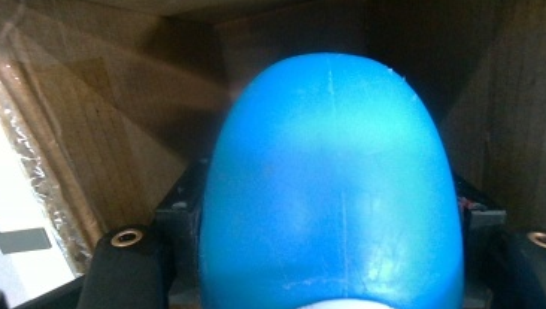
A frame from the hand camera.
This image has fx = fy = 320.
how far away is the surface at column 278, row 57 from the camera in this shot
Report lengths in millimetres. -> 208
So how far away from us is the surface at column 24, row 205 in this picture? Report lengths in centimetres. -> 27.8
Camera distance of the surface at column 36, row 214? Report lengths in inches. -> 11.0
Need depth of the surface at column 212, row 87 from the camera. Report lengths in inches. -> 7.3
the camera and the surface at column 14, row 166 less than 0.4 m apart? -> yes
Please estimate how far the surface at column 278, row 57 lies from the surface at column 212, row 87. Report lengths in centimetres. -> 5.0
